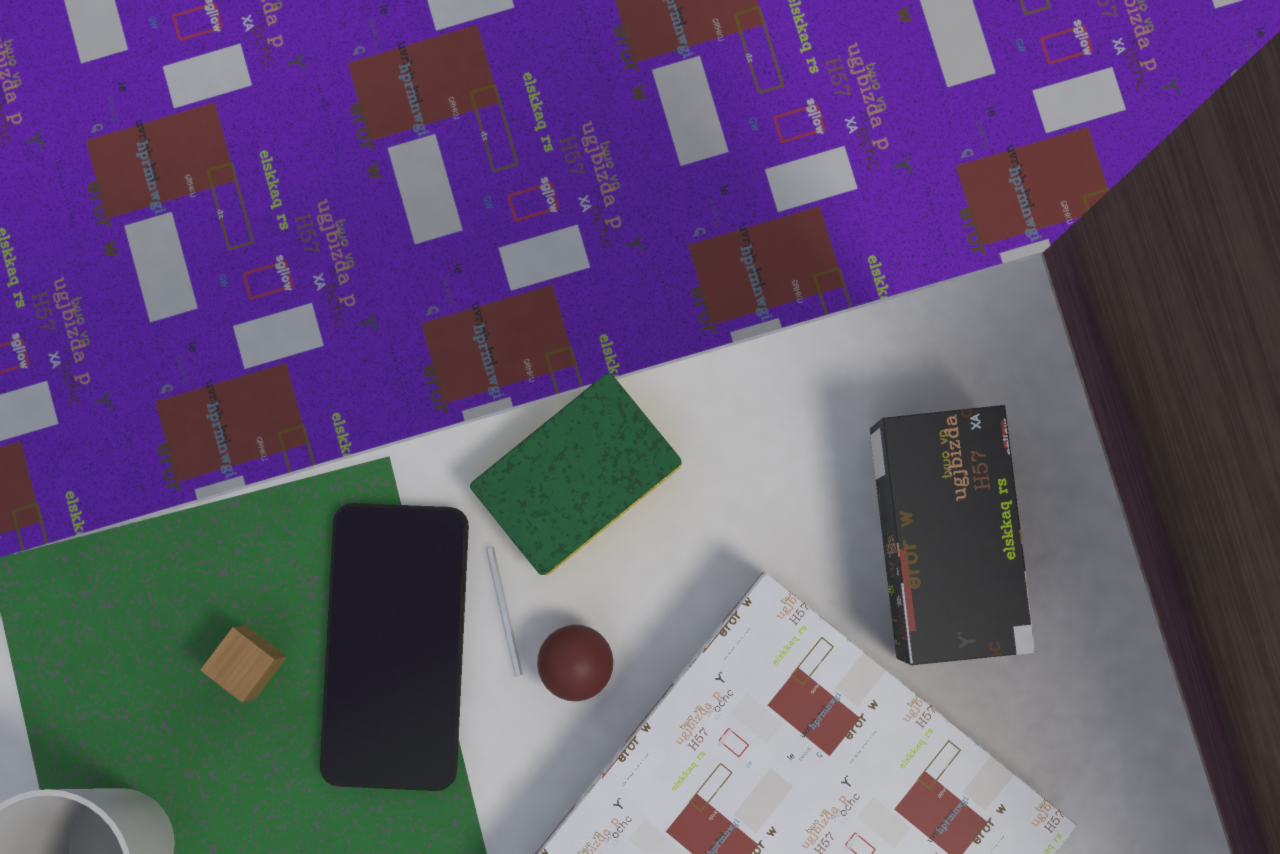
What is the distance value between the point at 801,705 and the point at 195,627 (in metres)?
0.352

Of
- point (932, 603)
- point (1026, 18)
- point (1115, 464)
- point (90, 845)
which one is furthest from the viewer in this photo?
point (1026, 18)

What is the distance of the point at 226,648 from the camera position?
0.959 meters

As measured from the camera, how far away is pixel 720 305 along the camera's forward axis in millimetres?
1724

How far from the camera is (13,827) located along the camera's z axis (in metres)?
0.908

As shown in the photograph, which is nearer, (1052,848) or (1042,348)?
(1052,848)

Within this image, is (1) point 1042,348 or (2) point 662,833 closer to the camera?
(2) point 662,833

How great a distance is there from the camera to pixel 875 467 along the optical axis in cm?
97.7

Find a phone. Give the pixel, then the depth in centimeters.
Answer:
[394,647], 97.7 centimeters

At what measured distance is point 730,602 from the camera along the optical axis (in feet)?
3.221

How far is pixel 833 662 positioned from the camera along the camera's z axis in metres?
0.926

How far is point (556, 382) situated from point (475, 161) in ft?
0.793

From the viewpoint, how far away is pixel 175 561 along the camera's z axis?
0.994 metres

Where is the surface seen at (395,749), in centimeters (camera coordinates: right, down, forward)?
(-13.9, 18.3, 97.2)

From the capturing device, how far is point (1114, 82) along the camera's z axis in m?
1.728

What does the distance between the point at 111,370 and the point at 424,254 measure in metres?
0.339

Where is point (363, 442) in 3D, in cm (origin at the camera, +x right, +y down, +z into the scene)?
(-27.8, 1.6, 172.6)

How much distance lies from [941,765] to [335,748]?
1.112ft
